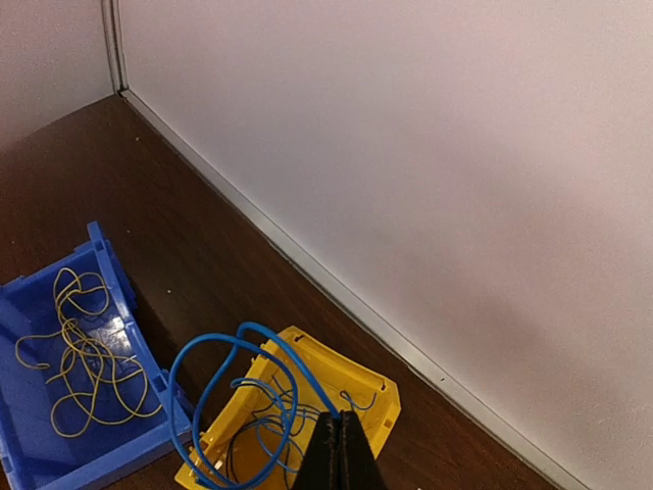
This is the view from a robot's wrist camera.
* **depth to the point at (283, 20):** 10.9 inches
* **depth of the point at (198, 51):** 15.2 inches
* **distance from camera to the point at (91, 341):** 11.5 inches
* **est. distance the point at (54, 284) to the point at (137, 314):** 4.0 inches
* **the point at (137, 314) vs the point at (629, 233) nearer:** the point at (629, 233)
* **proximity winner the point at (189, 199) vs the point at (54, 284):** the point at (54, 284)
